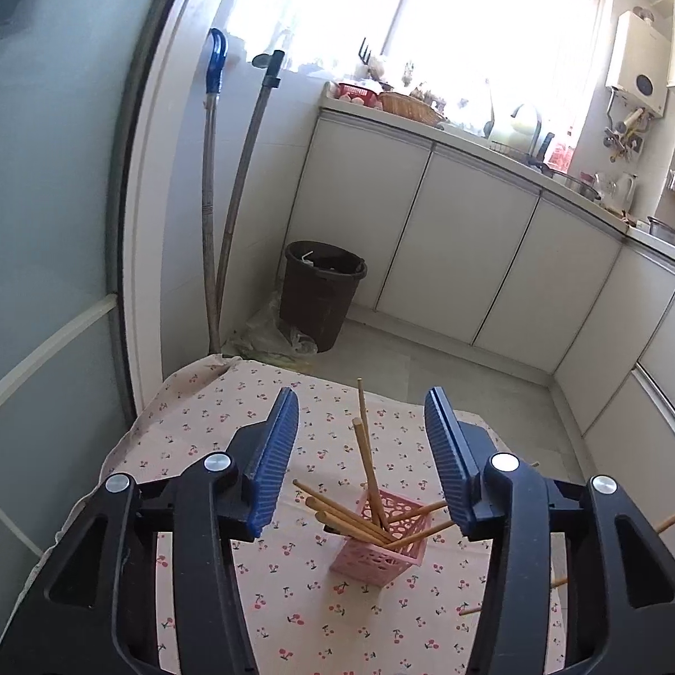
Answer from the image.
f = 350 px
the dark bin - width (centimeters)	21
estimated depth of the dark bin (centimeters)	99
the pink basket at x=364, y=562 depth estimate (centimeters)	28
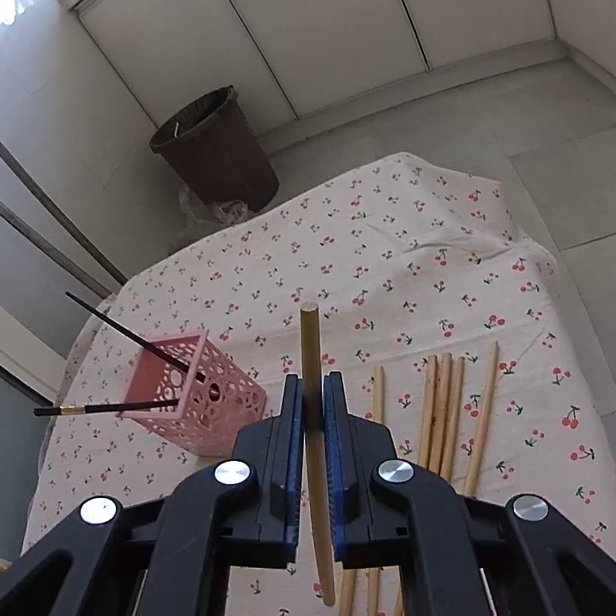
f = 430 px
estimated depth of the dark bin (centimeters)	95
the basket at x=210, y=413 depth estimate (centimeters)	31
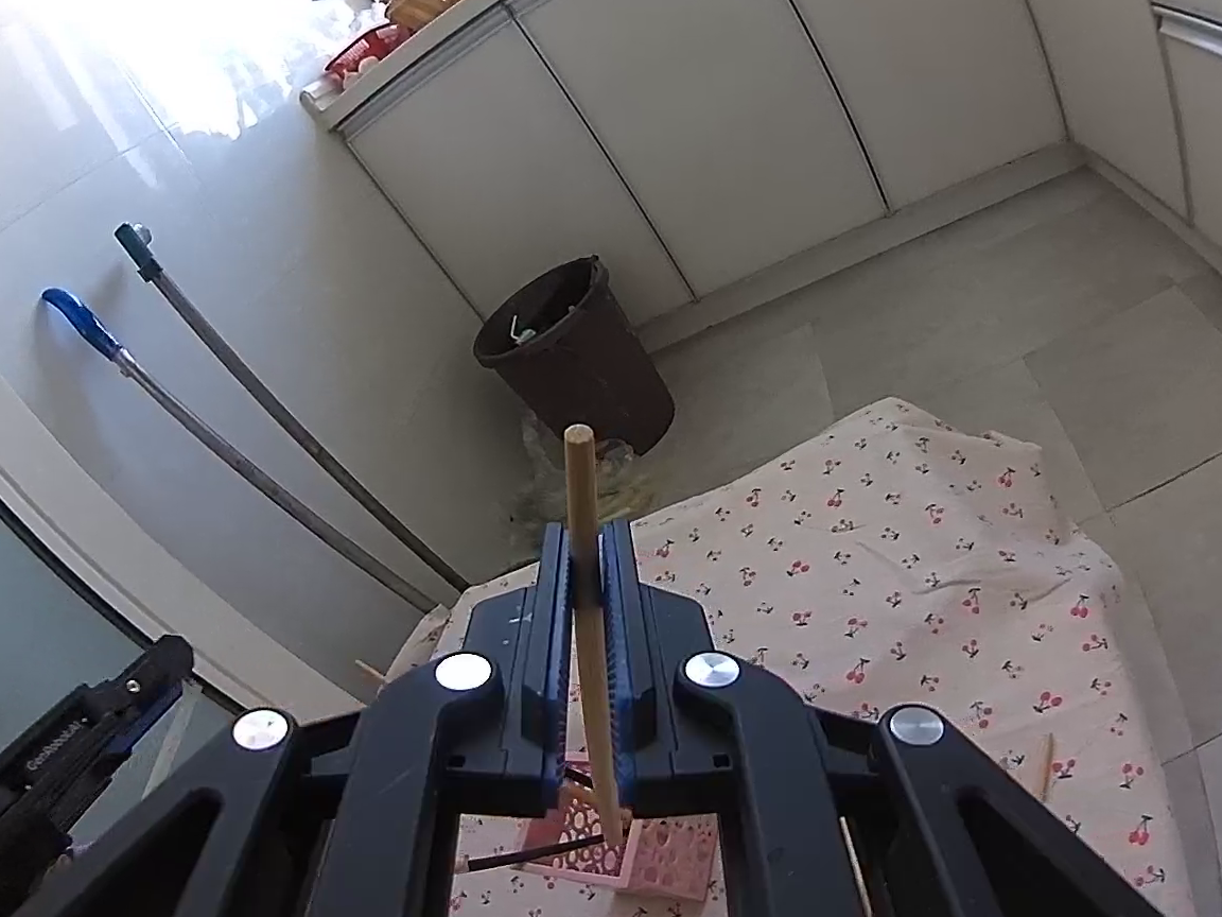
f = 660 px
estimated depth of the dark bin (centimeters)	101
